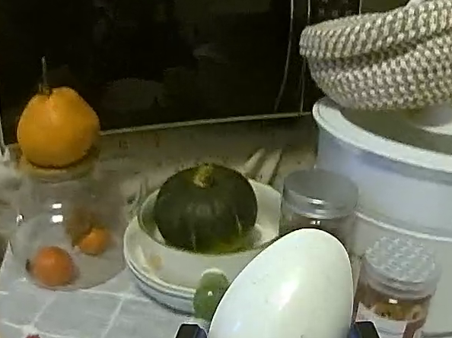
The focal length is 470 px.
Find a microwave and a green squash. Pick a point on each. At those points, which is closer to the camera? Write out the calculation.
Microwave: at (172, 17), depth ~ 47.0 cm
Green squash: at (206, 209), depth ~ 41.9 cm
Comparison: 41.9 < 47.0
Answer: green squash
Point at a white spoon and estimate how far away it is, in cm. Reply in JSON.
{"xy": [278, 333], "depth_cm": 10.9}
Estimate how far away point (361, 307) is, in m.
0.329
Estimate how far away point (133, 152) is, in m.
0.543
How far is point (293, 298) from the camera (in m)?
0.112
